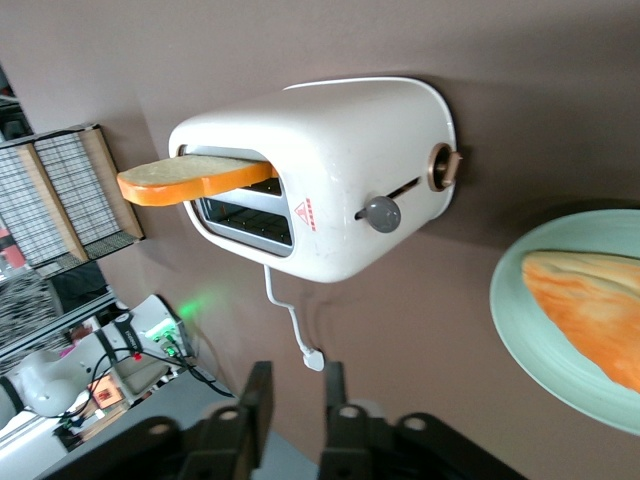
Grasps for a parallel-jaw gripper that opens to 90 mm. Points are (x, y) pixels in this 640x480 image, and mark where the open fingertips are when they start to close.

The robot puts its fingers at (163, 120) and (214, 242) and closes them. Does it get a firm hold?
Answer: Yes

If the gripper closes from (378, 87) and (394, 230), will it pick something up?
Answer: No

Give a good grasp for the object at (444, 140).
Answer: [[160, 119], [190, 234]]

